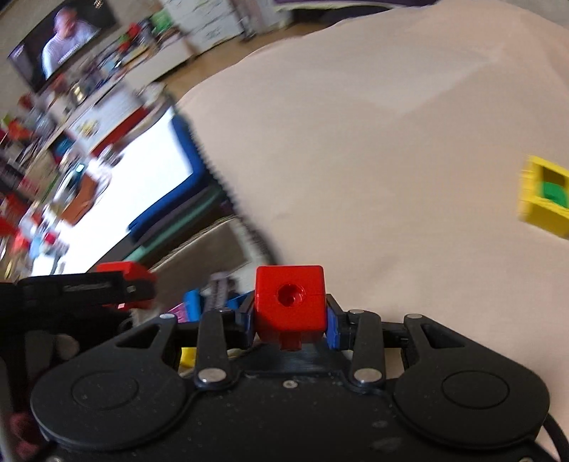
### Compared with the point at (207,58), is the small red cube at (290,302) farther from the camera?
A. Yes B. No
B.

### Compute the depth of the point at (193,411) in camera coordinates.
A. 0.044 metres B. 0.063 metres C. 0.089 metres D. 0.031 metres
A.

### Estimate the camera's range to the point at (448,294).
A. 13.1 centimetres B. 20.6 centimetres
B.

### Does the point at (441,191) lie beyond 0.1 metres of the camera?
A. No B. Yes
B.

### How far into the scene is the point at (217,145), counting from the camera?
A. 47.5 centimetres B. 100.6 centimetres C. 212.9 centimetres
A.

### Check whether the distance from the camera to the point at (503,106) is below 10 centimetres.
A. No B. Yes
A.

